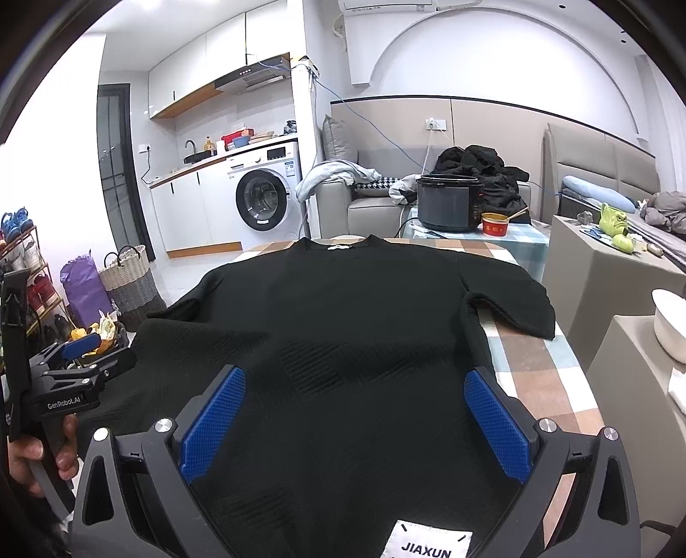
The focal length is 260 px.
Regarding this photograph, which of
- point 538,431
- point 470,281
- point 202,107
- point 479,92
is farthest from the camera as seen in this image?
point 202,107

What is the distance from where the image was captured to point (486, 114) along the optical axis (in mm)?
1833

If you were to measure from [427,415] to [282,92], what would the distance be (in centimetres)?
303.4

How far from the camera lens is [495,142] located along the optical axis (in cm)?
194.8

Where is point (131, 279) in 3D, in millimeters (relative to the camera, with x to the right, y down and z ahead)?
(-1339, -111, 1153)

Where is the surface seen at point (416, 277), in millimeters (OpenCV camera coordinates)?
(113, -37, 468)

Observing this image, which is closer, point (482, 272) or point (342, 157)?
point (482, 272)

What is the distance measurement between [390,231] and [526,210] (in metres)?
0.887

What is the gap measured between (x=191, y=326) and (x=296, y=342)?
17.1cm

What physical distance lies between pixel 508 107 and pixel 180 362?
298.1 centimetres

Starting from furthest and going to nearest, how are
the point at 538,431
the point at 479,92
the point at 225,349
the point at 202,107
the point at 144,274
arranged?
1. the point at 202,107
2. the point at 479,92
3. the point at 144,274
4. the point at 225,349
5. the point at 538,431

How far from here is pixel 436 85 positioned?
1810 millimetres

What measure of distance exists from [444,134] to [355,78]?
40.55 inches

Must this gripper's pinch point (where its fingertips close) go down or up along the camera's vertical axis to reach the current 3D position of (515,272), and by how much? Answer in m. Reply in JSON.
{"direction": "up", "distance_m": 0.087}

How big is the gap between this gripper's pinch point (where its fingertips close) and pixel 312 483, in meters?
0.130

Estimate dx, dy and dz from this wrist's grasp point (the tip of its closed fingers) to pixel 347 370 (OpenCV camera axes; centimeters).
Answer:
(-0.8, 4.4, 15.7)

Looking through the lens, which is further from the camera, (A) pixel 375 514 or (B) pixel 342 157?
(B) pixel 342 157

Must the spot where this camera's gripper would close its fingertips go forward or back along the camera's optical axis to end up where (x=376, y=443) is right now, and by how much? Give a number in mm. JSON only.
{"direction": "forward", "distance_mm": 79}

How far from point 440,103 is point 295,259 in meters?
2.372

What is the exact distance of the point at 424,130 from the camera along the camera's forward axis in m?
2.045

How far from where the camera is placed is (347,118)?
2.107 metres

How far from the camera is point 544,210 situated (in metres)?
2.060

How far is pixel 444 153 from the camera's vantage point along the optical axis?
1.906m

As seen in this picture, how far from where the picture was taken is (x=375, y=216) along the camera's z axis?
65.98 inches

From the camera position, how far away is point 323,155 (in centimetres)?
186.5

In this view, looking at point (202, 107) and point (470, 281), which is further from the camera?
point (202, 107)

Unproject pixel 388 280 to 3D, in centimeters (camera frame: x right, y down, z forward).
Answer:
(6.1, -3.0, 46.9)
